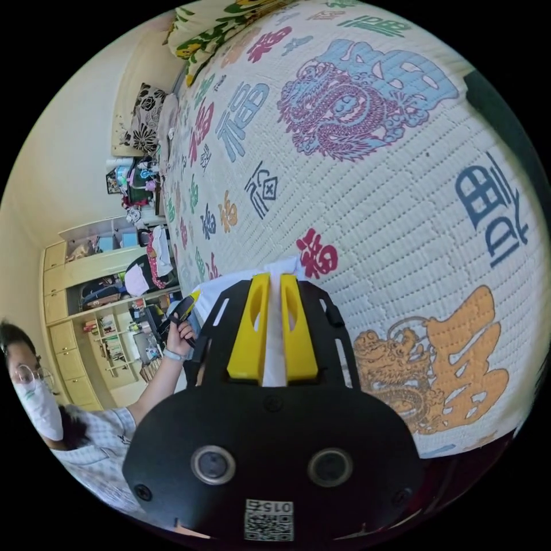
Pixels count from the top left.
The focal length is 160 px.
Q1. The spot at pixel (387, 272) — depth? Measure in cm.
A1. Its depth is about 9.9cm.

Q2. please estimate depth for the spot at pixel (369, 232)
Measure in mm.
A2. Depth: 102mm.

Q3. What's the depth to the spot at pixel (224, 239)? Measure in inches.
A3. That's 10.7in.

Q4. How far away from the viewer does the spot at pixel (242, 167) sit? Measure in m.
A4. Approximately 0.187m.

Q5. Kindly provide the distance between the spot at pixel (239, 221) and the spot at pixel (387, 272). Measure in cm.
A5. Close to 19.8cm.

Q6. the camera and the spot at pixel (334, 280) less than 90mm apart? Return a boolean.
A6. False

